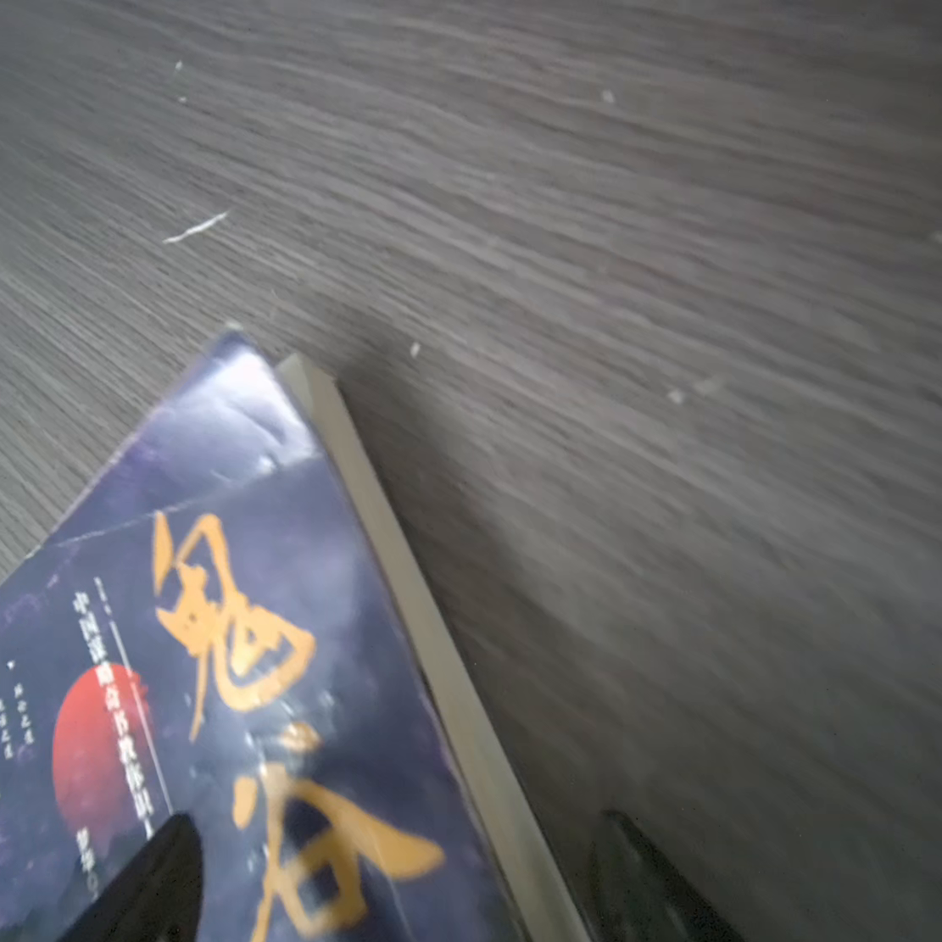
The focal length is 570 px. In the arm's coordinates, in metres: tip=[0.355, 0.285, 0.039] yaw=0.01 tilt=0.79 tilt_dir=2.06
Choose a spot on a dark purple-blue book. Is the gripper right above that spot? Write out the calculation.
Dark purple-blue book: at (236, 705)
Going straight down, the gripper lands at: (394, 838)
Error right in the image ≈ -0.034 m
Error up in the image ≈ 0.019 m
Image right, in the arm's axes = (cos(yaw), sin(yaw)) = (cos(0.01), sin(0.01)) = (1.000, 0.010)
Image up, in the arm's axes = (-sin(yaw), cos(yaw)) = (-0.010, 1.000)
Move = error right * image right + error up * image up = -0.034 * (1.000, 0.010) + 0.019 * (-0.010, 1.000) = (-0.034, 0.019) m
New position = tip + move = (0.355, 0.285) + (-0.034, 0.019) = (0.321, 0.304) m
Length of the move = sqrt((-0.034)^2 + 0.019^2) = 0.039 m
Lined up (within 0.02 m)? 0.039 >= 0.02, so no
